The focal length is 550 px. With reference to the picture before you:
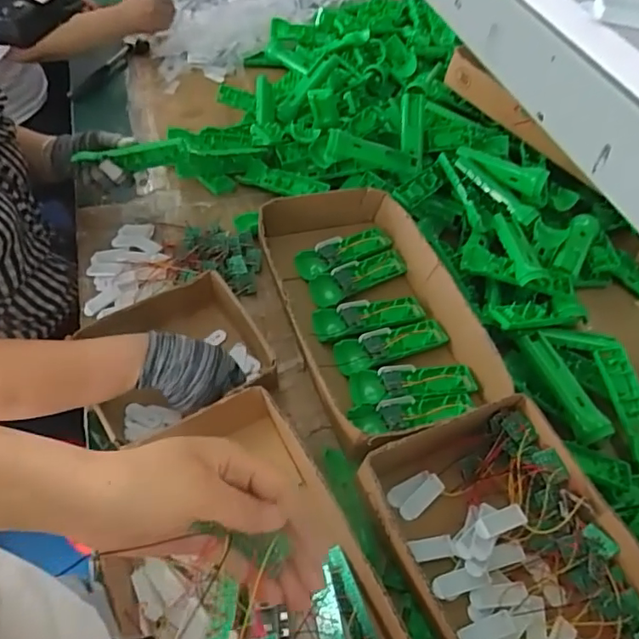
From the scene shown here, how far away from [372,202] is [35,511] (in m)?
0.733

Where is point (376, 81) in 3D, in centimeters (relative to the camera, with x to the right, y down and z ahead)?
(12.4, -52.0, 120.1)

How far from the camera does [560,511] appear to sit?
58.9cm

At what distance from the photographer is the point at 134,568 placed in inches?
22.58

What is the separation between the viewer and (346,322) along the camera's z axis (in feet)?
2.490

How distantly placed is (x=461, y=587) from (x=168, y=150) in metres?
0.694

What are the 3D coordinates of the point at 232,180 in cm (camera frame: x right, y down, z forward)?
(-15.4, -24.6, 96.9)

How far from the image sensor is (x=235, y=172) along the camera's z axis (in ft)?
3.170

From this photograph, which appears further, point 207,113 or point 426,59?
point 426,59

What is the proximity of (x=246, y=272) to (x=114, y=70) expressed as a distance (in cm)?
76.0

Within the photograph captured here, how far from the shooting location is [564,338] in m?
0.790

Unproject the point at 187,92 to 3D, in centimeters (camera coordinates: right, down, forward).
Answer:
(-29.1, -50.0, 120.6)

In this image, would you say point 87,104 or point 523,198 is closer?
point 523,198

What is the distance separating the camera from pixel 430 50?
125.4cm

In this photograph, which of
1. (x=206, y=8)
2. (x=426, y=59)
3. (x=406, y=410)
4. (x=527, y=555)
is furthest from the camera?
(x=206, y=8)

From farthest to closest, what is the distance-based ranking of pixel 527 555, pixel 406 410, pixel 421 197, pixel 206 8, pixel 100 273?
pixel 206 8
pixel 421 197
pixel 100 273
pixel 406 410
pixel 527 555

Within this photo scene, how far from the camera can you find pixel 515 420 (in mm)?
628

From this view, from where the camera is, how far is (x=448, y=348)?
771 mm

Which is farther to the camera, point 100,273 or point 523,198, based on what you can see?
point 523,198

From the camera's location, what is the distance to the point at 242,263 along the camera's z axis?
855 mm

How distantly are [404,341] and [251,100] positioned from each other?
0.635 metres

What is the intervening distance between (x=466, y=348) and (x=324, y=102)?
1.610 ft

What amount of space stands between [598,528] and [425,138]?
2.292 feet
